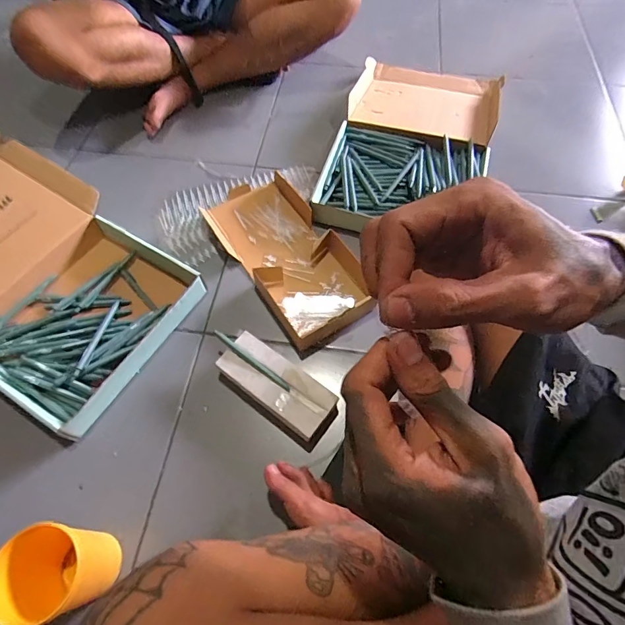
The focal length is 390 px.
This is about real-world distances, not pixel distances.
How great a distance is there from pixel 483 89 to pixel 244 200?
63.8 centimetres

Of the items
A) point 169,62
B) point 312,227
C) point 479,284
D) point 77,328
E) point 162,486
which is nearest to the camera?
point 479,284

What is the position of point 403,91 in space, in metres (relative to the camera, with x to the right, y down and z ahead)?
(0.218, -0.526, 0.932)

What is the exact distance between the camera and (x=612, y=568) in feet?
0.935

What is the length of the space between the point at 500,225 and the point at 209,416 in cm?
51.0

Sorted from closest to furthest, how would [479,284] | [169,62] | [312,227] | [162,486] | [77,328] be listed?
[479,284], [162,486], [77,328], [312,227], [169,62]

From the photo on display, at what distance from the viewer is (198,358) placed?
2.029ft

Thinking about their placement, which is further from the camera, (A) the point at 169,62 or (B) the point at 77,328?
(A) the point at 169,62

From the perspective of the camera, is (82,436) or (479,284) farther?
(82,436)

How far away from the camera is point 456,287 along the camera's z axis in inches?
7.04

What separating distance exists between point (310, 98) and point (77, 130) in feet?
1.770

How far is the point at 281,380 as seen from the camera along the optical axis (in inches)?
22.50

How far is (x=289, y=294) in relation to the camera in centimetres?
68.9

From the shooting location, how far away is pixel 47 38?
2.148 ft

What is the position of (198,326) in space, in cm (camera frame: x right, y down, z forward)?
(-19.4, 2.4, 66.3)

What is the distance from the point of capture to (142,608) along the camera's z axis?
203 mm

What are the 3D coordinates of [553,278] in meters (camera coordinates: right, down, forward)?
(0.109, -0.015, 0.176)

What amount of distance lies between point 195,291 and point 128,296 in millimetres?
126

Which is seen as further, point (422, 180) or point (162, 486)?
point (422, 180)

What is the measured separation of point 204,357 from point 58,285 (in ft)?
0.990

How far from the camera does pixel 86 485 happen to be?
1.798ft

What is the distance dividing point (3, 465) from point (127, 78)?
720mm

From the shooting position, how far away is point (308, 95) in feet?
3.126
